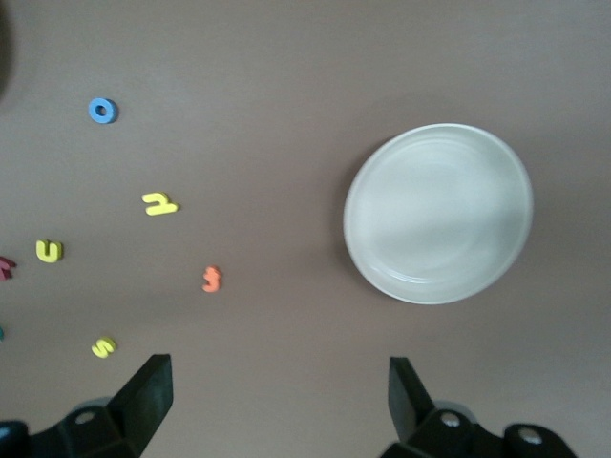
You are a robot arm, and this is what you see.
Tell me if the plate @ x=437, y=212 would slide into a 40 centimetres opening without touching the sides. yep
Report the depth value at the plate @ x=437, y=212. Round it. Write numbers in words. forty-one centimetres
